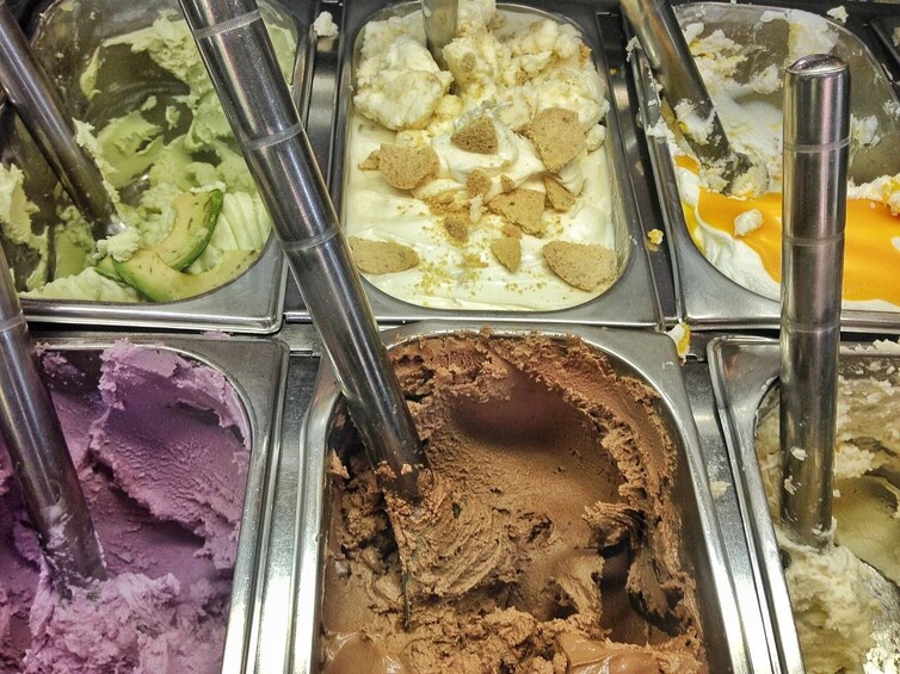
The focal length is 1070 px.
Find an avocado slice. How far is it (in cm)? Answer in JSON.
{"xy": [176, 280], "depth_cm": 52.9}
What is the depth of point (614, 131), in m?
0.588
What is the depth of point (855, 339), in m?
0.499
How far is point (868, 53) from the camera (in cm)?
63.3
